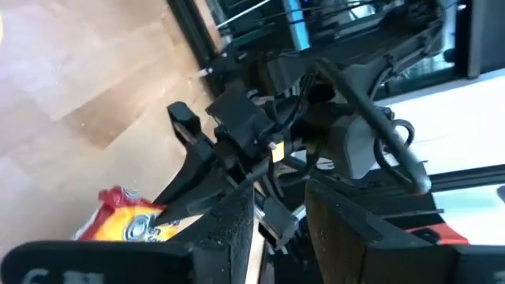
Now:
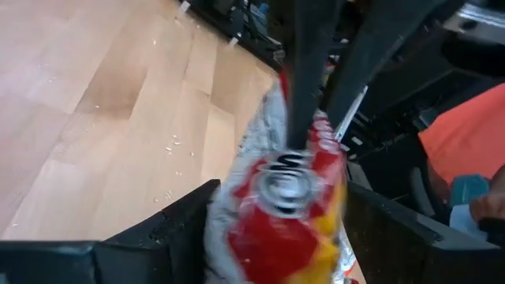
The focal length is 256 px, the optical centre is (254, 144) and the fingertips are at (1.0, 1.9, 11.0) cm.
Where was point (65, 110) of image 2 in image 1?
[51, 115]
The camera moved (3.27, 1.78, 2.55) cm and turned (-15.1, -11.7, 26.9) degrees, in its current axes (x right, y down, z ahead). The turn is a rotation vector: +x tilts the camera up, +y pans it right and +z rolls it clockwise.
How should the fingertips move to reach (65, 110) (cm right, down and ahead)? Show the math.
Same point in image 1: (51, 115)
Lens distortion: small
With the camera's turn undone = (51, 115) rotated by (15.1, 11.7, -26.9) degrees = (115, 130)
Disparity in x = 115 − 65 = 50 px
Pixels from centre = 115 − 254 = -139 px
Depth = (focal length × move right − pixels from centre × move ahead) ÷ disparity = (256 × 3.27 − (-139) × 2.55) ÷ 50 = (837.12 − (-354.45)) ÷ 50 = 1191.57 ÷ 50 = 23.8 cm
Right of the camera ≈ -17.9 cm
Down from the camera ≈ -3.2 cm
Offset = (right, down, depth) − fingertips = (-17.9, -3.2, 23.8) − (1.0, 1.9, 11.0) = (-18.9, -5.1, 12.8) cm
Between the fingers? no
